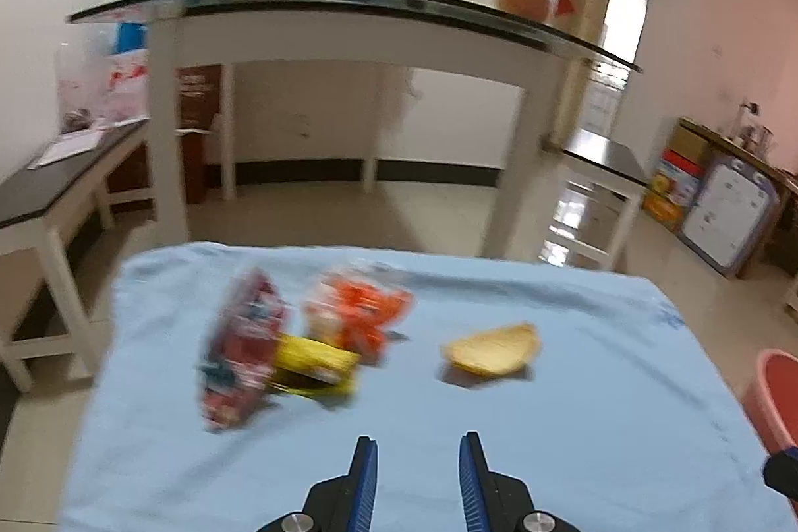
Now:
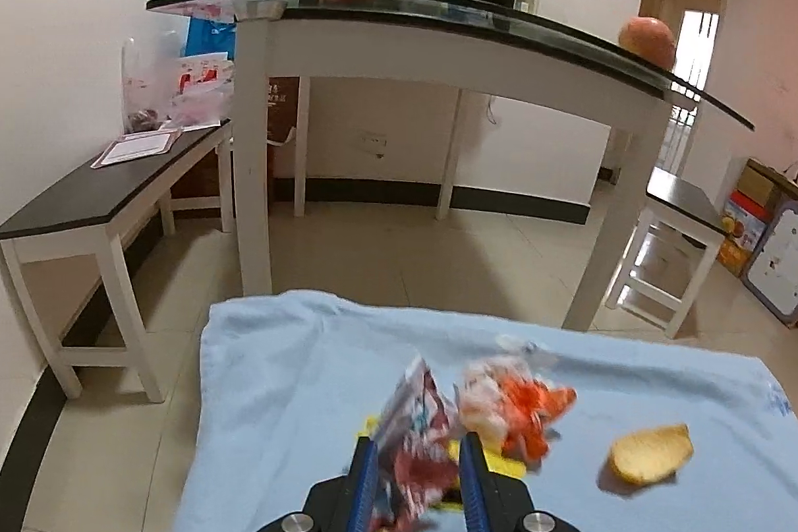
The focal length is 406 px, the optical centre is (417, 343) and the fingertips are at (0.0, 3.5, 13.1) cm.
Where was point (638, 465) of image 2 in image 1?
[481, 358]
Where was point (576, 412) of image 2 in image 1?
[421, 317]
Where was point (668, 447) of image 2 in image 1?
[513, 344]
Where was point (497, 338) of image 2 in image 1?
[352, 261]
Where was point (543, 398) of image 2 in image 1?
[376, 298]
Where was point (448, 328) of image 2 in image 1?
[310, 257]
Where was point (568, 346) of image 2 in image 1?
[423, 265]
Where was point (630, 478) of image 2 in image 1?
[472, 370]
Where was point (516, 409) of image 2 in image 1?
[347, 307]
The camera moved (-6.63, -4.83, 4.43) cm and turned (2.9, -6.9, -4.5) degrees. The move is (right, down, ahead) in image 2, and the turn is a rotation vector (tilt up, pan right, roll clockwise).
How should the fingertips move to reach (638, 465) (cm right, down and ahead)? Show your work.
Match in image 1: (481, 358)
Lens distortion: too large to triangulate
Estimated depth ≈ 22.1 cm
Right of the camera ≈ 14.0 cm
Down from the camera ≈ 7.7 cm
Offset = (right, down, depth) - fingertips = (14.0, 7.7, 22.1) - (0.0, 3.5, 13.1) = (14.0, 4.2, 9.0) cm
Would closing now pinch that exact spot? no
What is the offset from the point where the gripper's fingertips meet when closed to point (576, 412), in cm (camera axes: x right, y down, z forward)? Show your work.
Match in image 1: (421, 317)
Lens distortion: too large to triangulate
Estimated depth ≈ 26.5 cm
Right of the camera ≈ 11.1 cm
Down from the camera ≈ 4.8 cm
Offset = (right, down, depth) - fingertips = (11.1, 4.8, 26.5) - (0.0, 3.5, 13.1) = (11.1, 1.3, 13.4) cm
Would closing now pinch that exact spot? no
